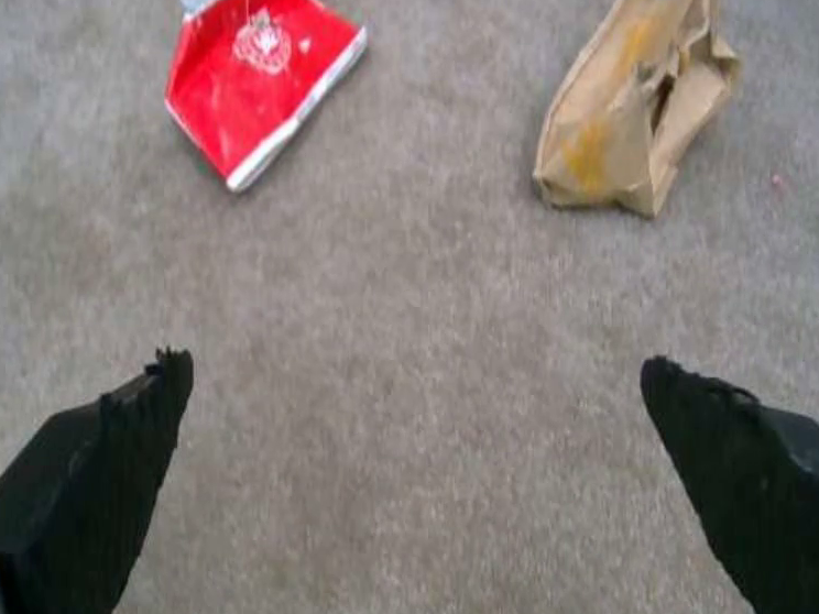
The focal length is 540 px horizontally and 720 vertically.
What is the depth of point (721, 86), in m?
0.403
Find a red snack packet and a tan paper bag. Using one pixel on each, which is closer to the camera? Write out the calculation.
Red snack packet: pixel (261, 72), depth: about 37.7 cm
Tan paper bag: pixel (634, 114), depth: about 33.7 cm
Compare the depths: 33.7 < 37.7
Closer: tan paper bag
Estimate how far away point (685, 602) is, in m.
0.275
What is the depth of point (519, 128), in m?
0.416
